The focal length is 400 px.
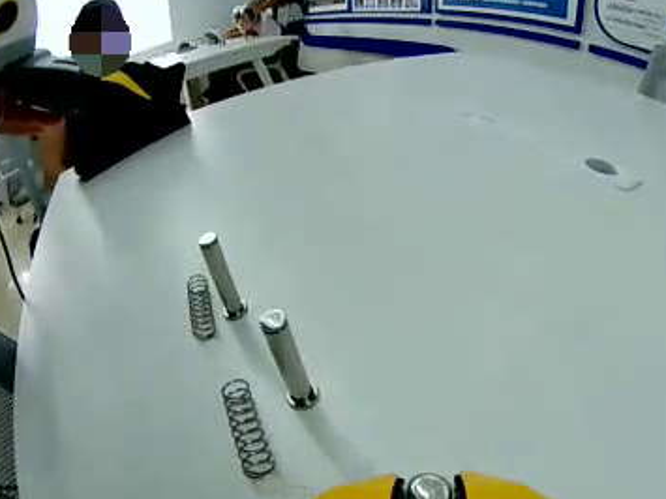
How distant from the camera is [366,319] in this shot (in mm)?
230

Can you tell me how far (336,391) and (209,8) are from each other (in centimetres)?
489.3

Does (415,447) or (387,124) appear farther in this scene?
(387,124)

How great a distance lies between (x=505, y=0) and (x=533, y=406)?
103.97 inches

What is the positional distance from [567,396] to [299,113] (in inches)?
21.94

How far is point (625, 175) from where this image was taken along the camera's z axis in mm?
344

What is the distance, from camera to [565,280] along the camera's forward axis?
0.229m

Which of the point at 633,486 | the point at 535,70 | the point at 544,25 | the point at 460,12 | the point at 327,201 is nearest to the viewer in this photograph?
the point at 633,486

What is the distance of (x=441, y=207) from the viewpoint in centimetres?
32.0

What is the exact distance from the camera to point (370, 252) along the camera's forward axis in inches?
11.14

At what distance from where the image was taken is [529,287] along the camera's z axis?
228 millimetres

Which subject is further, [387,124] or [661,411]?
[387,124]

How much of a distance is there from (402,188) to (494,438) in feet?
0.806

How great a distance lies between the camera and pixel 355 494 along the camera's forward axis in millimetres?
84

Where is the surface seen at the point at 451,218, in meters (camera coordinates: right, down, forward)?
(0.093, -0.026, 0.304)

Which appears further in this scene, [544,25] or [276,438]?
[544,25]

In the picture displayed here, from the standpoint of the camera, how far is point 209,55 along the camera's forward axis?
1.983m

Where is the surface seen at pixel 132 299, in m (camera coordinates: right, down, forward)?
(-0.162, 0.034, 0.285)

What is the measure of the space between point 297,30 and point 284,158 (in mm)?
2494

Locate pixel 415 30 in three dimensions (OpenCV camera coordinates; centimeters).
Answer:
(55.8, -178.1, 280.8)

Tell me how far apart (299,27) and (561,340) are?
2.846 meters

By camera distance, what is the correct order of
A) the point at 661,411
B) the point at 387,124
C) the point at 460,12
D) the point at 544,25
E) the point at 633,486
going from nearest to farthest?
1. the point at 633,486
2. the point at 661,411
3. the point at 387,124
4. the point at 544,25
5. the point at 460,12

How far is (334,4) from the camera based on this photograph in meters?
3.598
